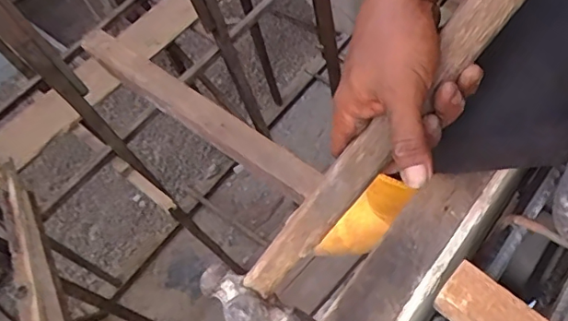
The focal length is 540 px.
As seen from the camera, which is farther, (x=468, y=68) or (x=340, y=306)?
(x=340, y=306)

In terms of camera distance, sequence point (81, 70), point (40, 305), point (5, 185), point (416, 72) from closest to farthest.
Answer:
point (416, 72) → point (40, 305) → point (5, 185) → point (81, 70)

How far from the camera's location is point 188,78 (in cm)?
233.7

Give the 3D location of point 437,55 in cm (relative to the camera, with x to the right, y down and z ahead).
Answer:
(9.6, -6.6, 32.5)

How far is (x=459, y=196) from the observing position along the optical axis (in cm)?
42.0

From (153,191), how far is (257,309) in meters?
1.901

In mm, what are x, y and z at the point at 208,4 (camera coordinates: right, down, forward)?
(-278, -599, 2128)

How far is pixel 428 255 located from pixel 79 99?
6.093 ft

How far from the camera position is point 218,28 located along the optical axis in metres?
2.193

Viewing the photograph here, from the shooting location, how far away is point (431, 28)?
32.4cm

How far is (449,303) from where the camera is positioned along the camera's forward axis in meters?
0.361

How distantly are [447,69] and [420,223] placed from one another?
0.444 ft

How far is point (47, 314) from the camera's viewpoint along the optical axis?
197.1 centimetres

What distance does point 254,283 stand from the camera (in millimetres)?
422

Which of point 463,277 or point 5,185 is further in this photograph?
point 5,185

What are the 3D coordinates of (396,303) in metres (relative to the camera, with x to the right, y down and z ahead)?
(0.083, 0.106, 0.391)

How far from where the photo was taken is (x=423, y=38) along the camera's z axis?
0.320m

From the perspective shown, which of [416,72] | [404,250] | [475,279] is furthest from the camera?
[404,250]

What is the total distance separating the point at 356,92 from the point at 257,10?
2.270 m

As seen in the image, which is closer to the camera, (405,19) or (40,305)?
(405,19)

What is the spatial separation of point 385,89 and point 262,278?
0.593ft

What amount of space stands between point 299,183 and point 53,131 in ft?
6.281

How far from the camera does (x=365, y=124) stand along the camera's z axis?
0.359 meters
